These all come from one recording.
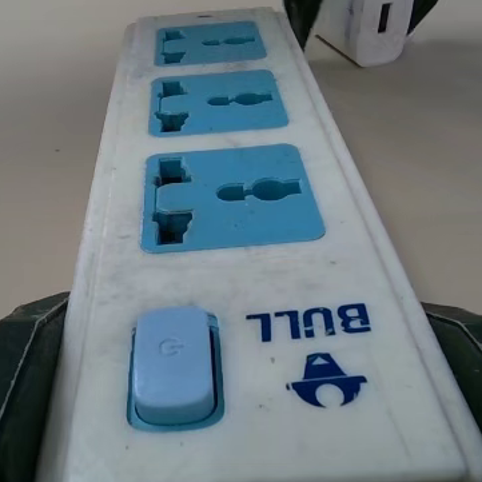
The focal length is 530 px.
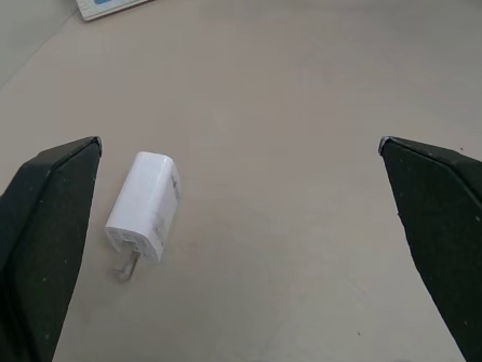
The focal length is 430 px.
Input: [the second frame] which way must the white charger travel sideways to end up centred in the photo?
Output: right
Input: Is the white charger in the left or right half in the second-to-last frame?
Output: right
